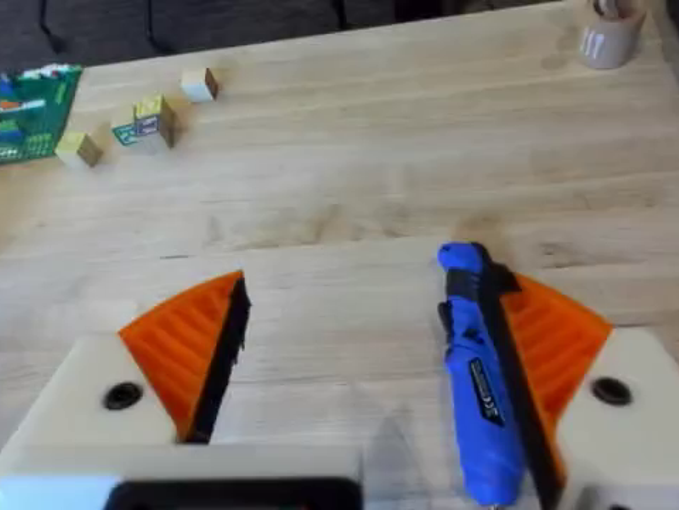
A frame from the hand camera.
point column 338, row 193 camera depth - 54.0cm
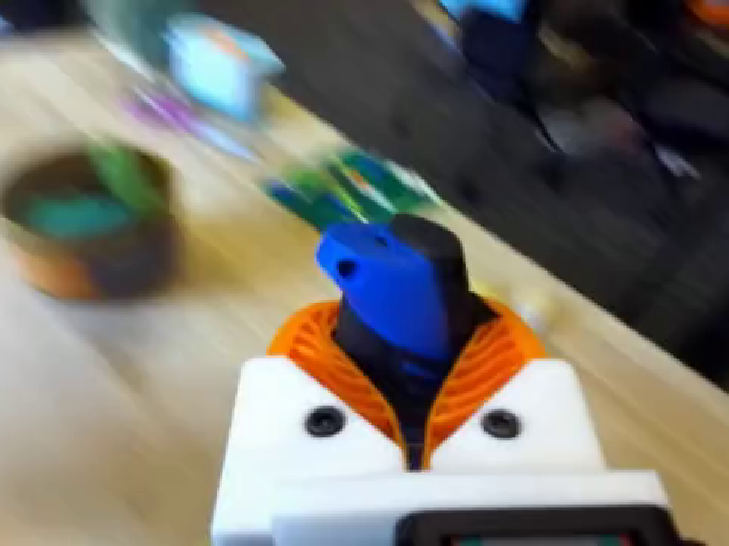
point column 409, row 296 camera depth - 15.9cm
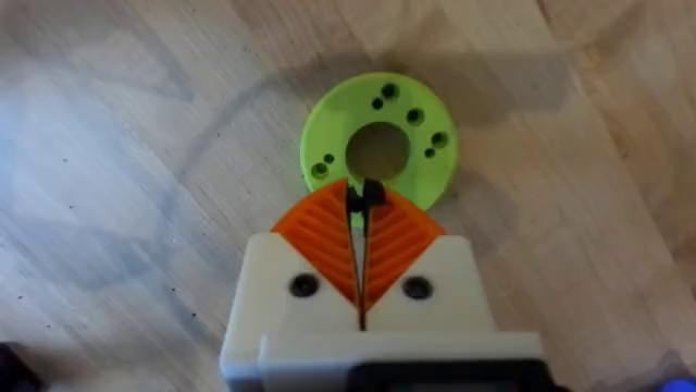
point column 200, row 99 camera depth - 23.8cm
